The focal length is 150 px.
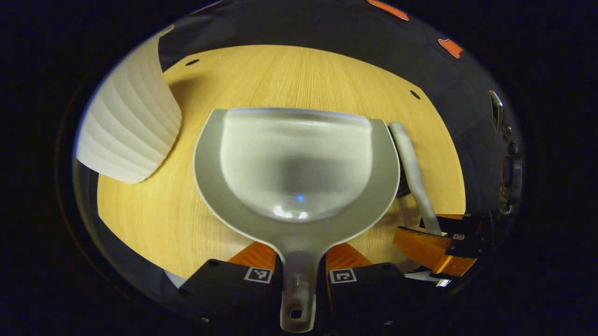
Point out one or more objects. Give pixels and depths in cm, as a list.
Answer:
- dustpan (299, 164): 17.1 cm

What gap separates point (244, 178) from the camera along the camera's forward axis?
0.526 ft

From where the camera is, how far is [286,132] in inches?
7.02

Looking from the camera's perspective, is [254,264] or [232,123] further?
[232,123]

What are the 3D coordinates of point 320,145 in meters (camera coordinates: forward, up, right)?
(0.177, 0.034, 0.026)

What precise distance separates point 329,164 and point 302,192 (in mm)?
48

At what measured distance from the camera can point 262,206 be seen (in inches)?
5.94

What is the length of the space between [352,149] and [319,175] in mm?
59

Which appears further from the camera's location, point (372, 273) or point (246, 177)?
point (246, 177)

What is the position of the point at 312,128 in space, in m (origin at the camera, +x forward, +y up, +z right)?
(0.180, 0.061, 0.018)

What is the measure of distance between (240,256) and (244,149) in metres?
0.13

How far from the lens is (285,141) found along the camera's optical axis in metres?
0.18

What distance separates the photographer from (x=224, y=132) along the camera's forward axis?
0.17m

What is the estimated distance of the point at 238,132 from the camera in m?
0.17

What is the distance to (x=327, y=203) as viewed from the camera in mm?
157

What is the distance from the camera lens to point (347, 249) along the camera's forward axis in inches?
3.69

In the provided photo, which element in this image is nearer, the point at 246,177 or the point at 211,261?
the point at 211,261

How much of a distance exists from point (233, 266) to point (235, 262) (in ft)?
0.04
